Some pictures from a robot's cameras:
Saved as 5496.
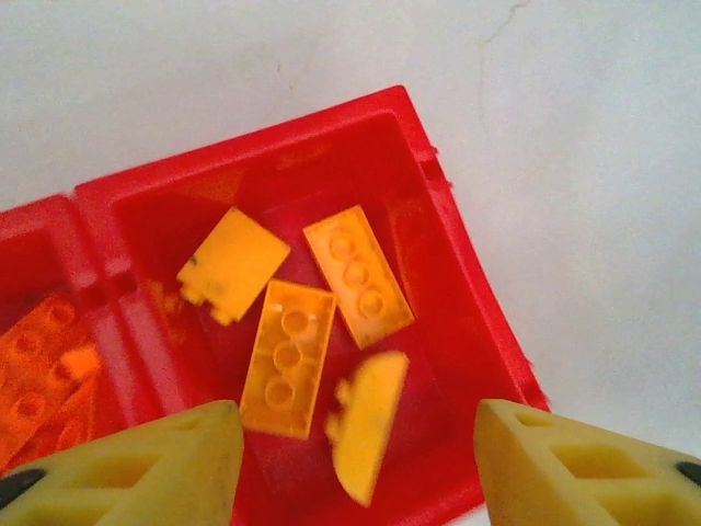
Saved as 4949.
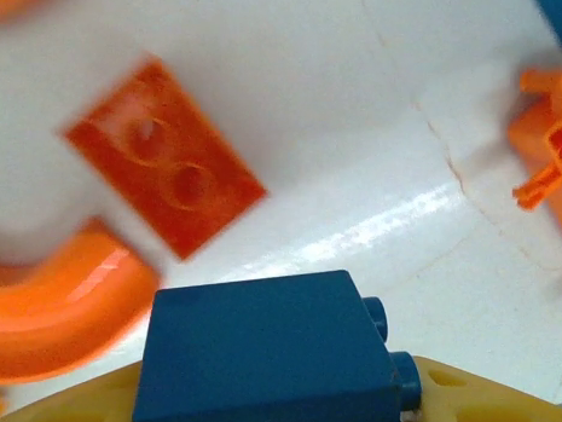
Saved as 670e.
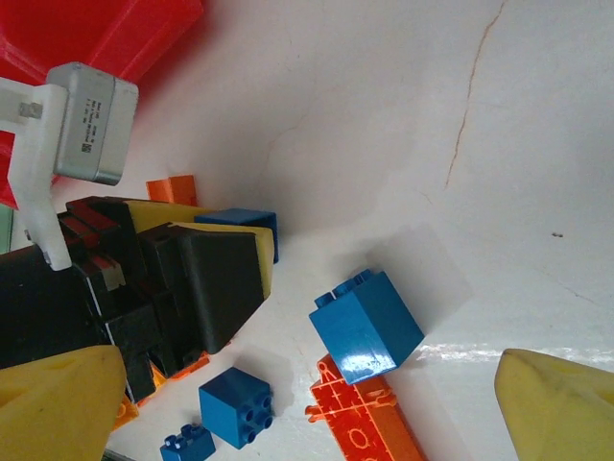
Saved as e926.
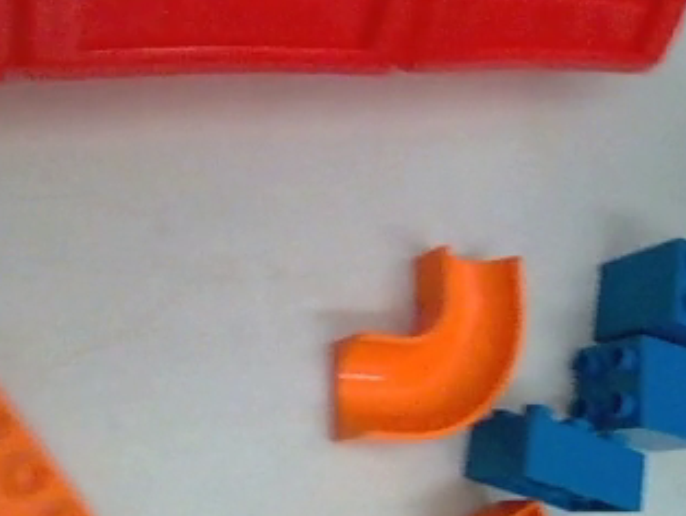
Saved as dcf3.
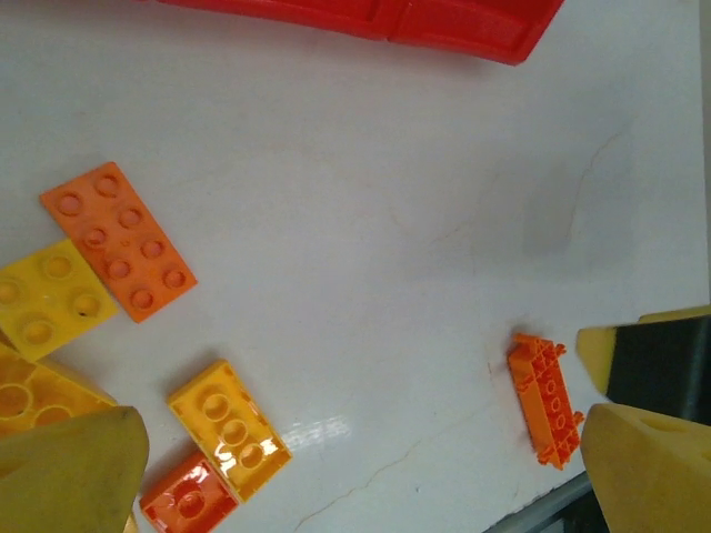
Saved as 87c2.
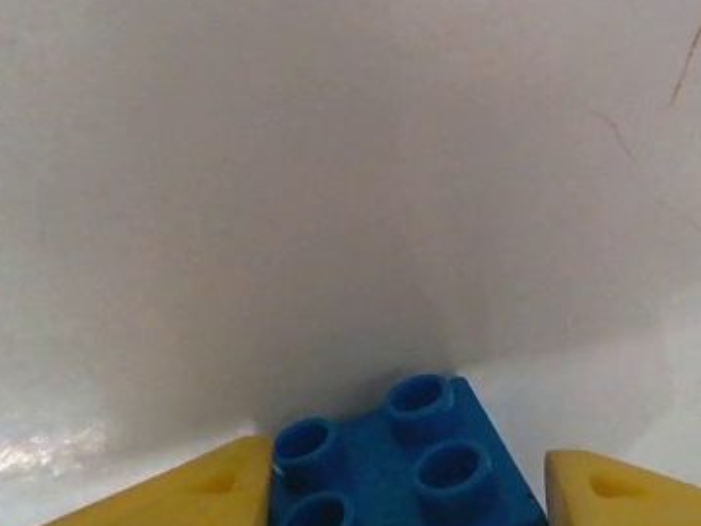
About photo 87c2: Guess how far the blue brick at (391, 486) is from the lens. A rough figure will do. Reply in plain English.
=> Along the camera's viewing axis, the blue brick at (391, 486) is 4 in out.
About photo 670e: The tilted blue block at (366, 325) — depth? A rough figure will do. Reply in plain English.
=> The distance from the camera to the tilted blue block at (366, 325) is 6 in.
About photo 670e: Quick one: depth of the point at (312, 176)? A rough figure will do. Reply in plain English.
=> The depth of the point at (312, 176) is 8 in.
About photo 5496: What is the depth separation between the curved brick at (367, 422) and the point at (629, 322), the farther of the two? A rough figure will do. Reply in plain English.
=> The range offset of the point at (629, 322) beyond the curved brick at (367, 422) is 3 in.
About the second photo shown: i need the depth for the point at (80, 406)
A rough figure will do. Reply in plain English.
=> The point at (80, 406) is at a depth of 3 in.
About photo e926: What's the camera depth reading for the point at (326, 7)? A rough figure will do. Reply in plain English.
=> The camera is separated from the point at (326, 7) by 10 in.
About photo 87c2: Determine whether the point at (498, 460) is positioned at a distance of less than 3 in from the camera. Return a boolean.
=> False
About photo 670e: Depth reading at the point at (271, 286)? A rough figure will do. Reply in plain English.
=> The distance between the lens and the point at (271, 286) is 9 in.
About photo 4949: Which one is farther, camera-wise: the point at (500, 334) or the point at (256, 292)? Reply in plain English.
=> Of the point at (500, 334) and the point at (256, 292), the more distant from the viewpoint is the point at (500, 334).
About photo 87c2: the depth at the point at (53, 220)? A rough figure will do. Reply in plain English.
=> The point at (53, 220) appears at a camera distance of 4 in.
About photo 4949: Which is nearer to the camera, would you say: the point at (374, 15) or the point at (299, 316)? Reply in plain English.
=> Between the point at (374, 15) and the point at (299, 316), the one that comes first in depth is the point at (299, 316).
